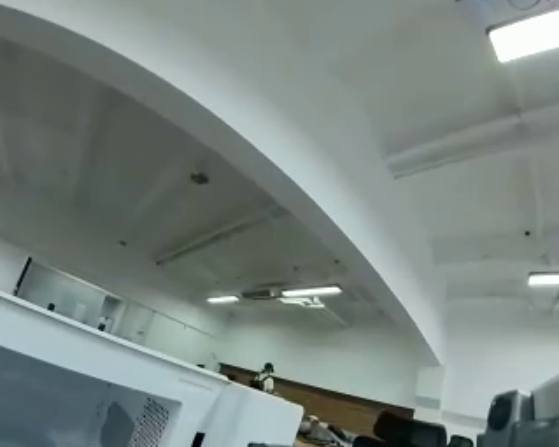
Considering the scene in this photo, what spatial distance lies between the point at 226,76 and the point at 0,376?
5.644 feet

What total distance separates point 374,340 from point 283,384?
2050 millimetres

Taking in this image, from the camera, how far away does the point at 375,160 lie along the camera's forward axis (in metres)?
2.79

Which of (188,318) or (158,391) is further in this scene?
(188,318)

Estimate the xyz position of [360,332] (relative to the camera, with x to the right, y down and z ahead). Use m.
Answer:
(1.658, 1.973, 5.088)

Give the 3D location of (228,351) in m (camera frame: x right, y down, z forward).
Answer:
(-1.054, 2.952, 5.680)

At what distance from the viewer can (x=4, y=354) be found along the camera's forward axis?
0.21 metres

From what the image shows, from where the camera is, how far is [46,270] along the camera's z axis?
3766 mm

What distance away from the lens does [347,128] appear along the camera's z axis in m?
2.51

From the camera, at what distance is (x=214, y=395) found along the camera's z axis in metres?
0.21

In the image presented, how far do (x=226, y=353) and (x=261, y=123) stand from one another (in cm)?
550.6

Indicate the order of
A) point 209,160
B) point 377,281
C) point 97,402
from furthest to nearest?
point 209,160, point 377,281, point 97,402

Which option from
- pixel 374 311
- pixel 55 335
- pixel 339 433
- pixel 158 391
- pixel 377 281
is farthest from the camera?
pixel 374 311

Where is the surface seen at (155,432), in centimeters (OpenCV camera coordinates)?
(-10.7, 19.8, 18.0)

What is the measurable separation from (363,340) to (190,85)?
5.05 metres

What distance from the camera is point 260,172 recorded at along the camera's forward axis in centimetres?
161.6

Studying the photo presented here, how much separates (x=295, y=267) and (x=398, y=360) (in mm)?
2457

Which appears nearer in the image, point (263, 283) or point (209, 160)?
point (209, 160)

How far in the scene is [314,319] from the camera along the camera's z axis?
566.0 centimetres

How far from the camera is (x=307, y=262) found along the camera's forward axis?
4676 millimetres

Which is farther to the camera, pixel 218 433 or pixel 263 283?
pixel 263 283

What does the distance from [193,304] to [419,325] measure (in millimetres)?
4337

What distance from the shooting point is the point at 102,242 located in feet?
15.35
